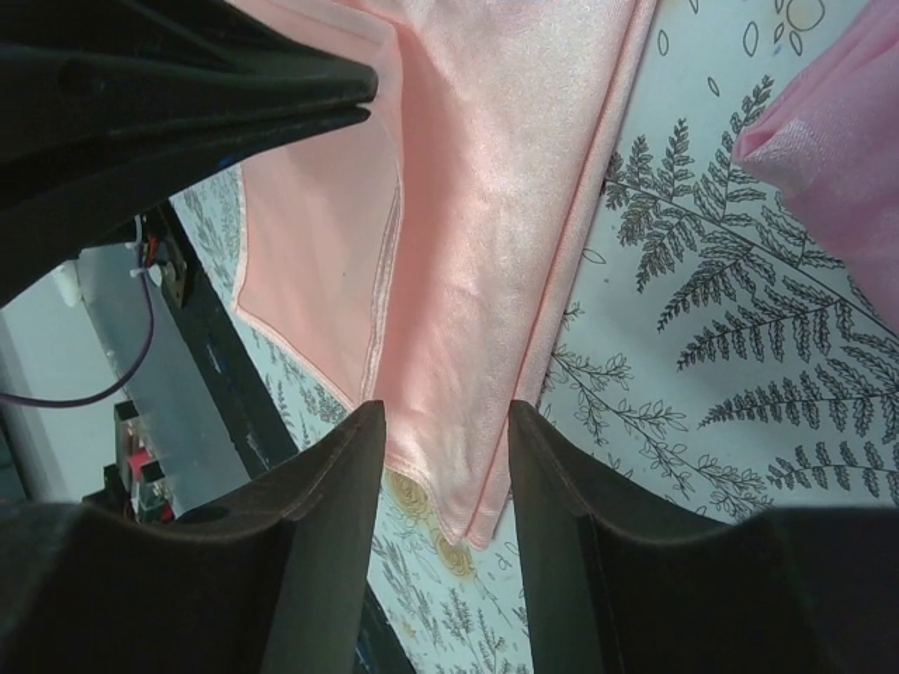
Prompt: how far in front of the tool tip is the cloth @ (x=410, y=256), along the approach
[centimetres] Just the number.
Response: 9.9

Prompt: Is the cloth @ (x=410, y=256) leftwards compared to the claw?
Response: yes

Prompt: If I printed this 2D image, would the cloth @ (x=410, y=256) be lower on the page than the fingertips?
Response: no

